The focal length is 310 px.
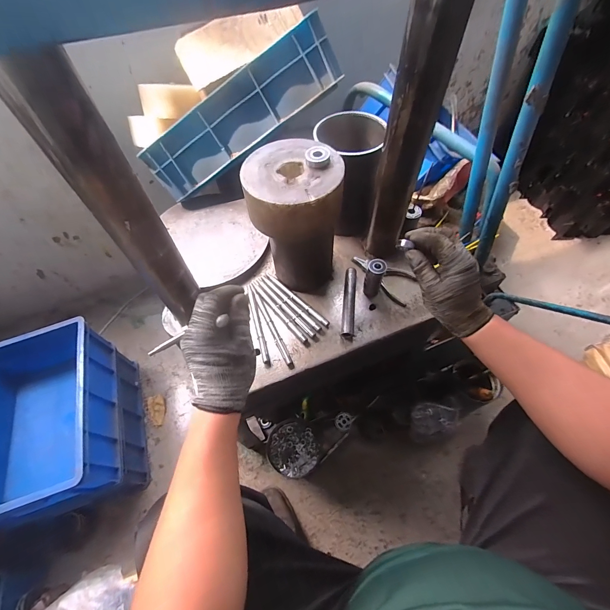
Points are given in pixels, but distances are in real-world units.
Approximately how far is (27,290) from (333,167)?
45.14 inches

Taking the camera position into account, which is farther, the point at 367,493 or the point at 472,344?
the point at 367,493

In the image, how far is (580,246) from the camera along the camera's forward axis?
1199mm

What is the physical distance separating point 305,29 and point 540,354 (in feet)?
2.139

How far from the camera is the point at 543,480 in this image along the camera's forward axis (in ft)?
1.335

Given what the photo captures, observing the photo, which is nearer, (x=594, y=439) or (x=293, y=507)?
(x=594, y=439)

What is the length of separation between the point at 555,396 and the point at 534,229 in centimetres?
116.4

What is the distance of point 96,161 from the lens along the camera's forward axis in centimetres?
30.0

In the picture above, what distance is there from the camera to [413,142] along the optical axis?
44.5 centimetres

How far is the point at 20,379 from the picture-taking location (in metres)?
0.784

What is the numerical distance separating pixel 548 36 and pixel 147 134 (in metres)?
0.740

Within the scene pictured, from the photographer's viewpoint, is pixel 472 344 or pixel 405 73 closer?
pixel 405 73

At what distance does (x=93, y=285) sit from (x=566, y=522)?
135.0cm

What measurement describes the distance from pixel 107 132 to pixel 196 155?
0.370 m

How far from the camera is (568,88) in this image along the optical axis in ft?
3.597

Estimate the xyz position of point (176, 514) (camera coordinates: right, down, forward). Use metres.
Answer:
(-0.131, 0.214, 0.305)

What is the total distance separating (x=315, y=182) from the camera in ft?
1.393

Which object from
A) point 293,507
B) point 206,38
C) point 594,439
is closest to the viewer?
point 594,439

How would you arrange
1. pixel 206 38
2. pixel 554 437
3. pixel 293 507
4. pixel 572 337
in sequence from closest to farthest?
pixel 554 437 < pixel 206 38 < pixel 293 507 < pixel 572 337

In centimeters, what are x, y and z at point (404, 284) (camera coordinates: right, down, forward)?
(18.8, -3.9, 59.2)

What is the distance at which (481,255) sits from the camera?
63.0 cm

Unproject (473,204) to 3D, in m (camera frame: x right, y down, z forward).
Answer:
(0.324, -0.194, 0.611)

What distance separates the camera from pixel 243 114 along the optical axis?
0.625 metres
